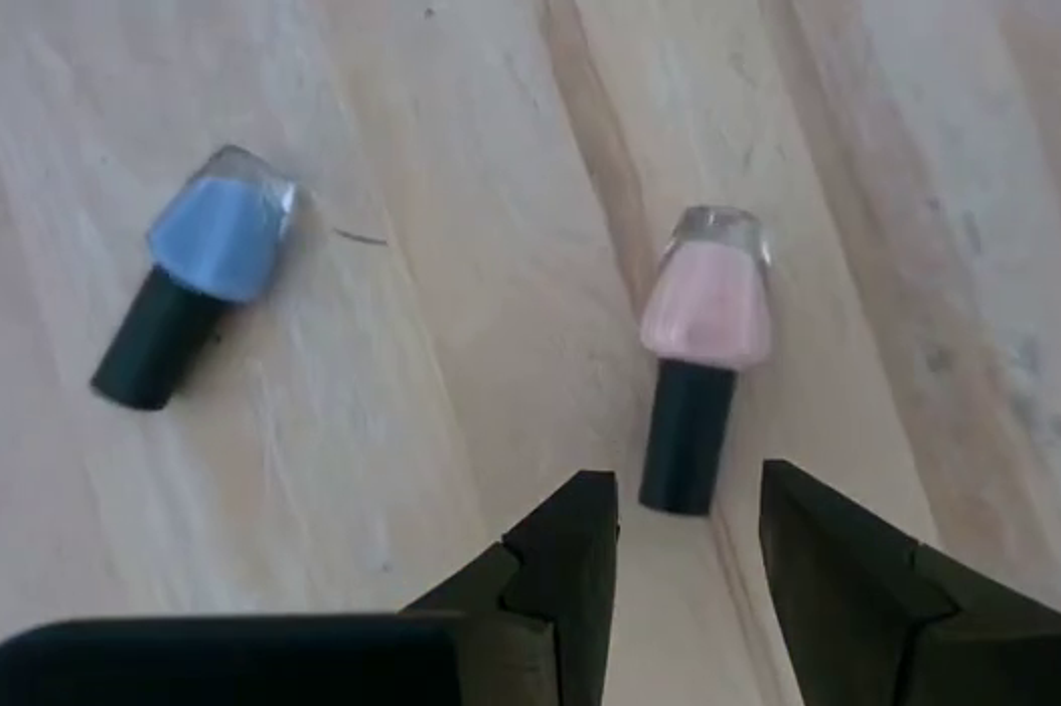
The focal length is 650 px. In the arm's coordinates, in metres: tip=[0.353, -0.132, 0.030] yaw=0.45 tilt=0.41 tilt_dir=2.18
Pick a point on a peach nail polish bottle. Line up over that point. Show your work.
Peach nail polish bottle: at (695, 361)
Where the gripper would land: (683, 467)
Error right in the image ≈ 0.003 m
Error up in the image ≈ 0.022 m
Image right, in the arm's axes = (cos(yaw), sin(yaw)) = (cos(0.45), sin(0.45)) = (0.900, 0.435)
Image up, in the arm's axes = (-sin(yaw), cos(yaw)) = (-0.435, 0.900)
Move = error right · image right + error up · image up = 0.003 · (0.900, 0.435) + 0.022 · (-0.435, 0.900) = (-0.007, 0.021) m
Goal = tip + move = (0.353, -0.132) + (-0.007, 0.021) = (0.346, -0.111) m
Length of the move = √((-0.007)² + 0.021²) = 0.022 m
Already lined up (within 0.02 m)? 0.022 ≥ 0.02, so no
